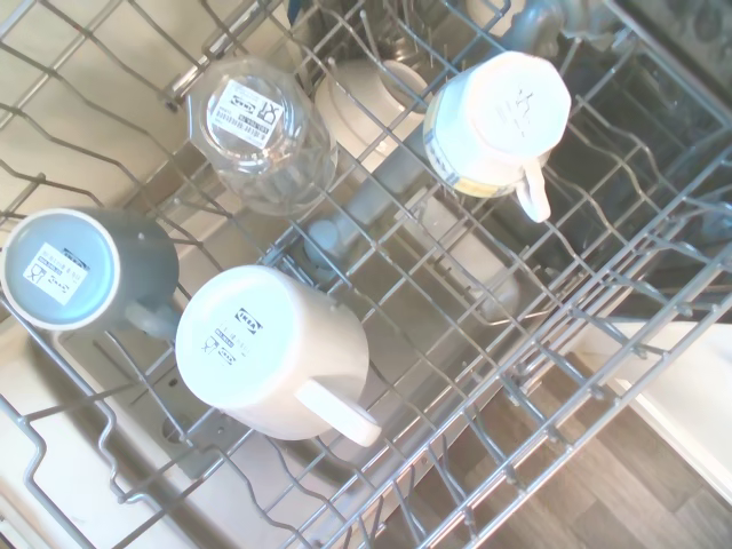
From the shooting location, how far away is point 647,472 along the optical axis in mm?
1080

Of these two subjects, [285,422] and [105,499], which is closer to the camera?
[285,422]

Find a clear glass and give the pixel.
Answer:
(260,135)

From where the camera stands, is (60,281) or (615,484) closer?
(60,281)

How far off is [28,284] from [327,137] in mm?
206

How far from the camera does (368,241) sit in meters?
0.486

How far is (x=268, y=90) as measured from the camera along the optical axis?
36.6 cm

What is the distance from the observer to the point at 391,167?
49.9cm

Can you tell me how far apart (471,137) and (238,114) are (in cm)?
12.8

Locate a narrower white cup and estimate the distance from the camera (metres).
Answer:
[498,120], 0.375 metres

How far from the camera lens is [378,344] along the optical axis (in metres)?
0.673

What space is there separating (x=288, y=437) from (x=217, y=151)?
182 mm

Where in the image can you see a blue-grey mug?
[81,270]

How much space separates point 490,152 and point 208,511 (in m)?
0.492

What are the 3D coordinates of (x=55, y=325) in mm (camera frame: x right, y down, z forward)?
(-197, 29, 424)

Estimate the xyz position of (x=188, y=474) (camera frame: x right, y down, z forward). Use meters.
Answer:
(-0.186, 0.194, 0.683)

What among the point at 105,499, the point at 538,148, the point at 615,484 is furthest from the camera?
the point at 615,484

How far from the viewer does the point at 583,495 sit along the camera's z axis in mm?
1082

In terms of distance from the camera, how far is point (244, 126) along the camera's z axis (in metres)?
0.369

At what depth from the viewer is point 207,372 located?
396 millimetres
